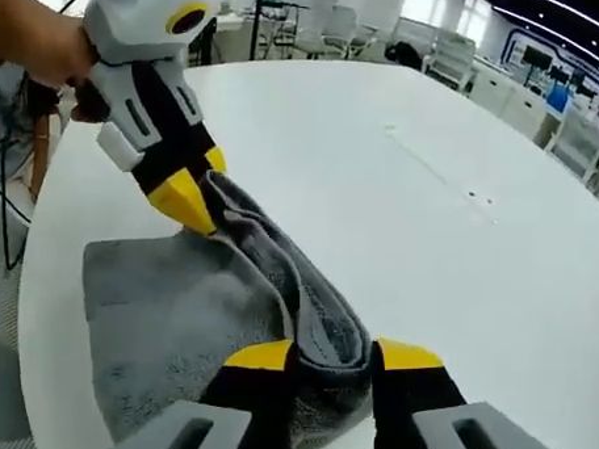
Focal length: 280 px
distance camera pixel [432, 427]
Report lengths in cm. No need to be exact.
5 centimeters
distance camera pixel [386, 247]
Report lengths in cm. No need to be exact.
27 centimeters
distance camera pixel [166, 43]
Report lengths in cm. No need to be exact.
13 centimeters
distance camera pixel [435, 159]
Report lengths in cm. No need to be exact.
41 centimeters
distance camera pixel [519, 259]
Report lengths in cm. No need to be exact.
27 centimeters
